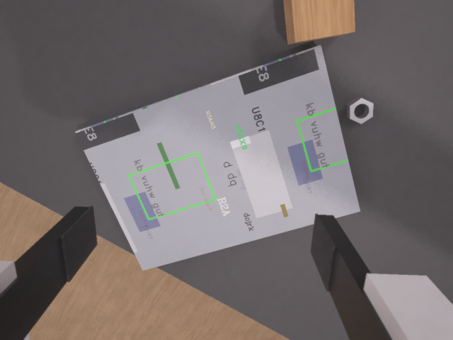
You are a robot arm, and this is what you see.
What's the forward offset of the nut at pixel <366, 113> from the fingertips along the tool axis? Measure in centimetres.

About 11.6 centimetres, forward only.

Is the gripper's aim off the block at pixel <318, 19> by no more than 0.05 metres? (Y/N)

N.

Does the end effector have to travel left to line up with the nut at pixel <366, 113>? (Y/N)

N.

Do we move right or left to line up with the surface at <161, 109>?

Left!

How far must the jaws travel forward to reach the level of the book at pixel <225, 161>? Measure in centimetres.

Around 11.1 centimetres forward.

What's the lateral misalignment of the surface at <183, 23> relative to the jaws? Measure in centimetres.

Something like 2.3 centimetres to the left.

